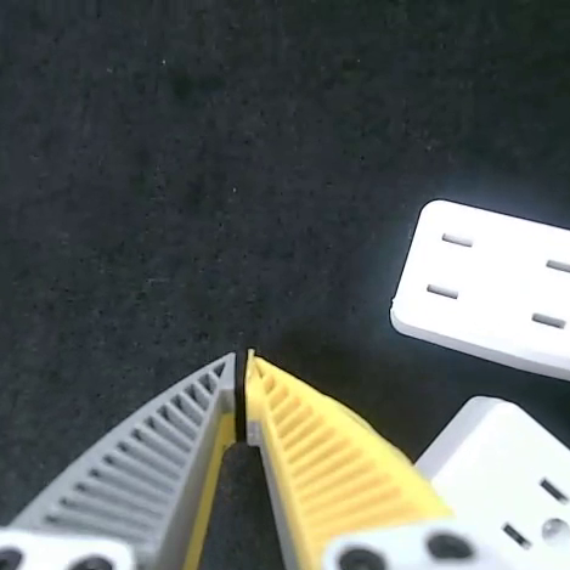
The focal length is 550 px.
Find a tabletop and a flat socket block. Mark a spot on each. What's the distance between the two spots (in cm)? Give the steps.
Tabletop: at (77, 146), depth ≈ 14.9 cm
Flat socket block: at (525, 293), depth ≈ 11.7 cm
Offset in the image plane ≈ 11.3 cm
Depth offset = 14.9 − 11.7 = 3.2 cm
Distance = √(offset in the image plane² + depth offset²) = √(11.3² + 3.2²) = 11.7 cm
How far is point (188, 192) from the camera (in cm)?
14.6
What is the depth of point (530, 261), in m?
0.118
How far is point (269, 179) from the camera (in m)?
0.146
